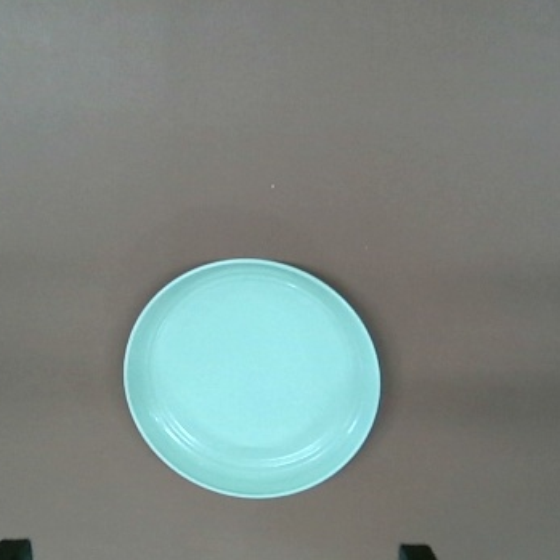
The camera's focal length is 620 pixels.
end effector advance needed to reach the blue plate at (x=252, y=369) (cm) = 33.3
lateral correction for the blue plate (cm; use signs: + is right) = +0.6
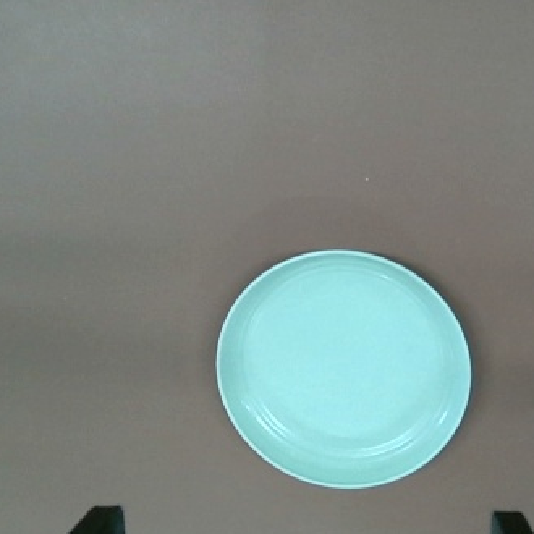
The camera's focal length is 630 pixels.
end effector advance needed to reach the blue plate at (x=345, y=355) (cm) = 33.7
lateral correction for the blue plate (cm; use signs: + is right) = +0.6
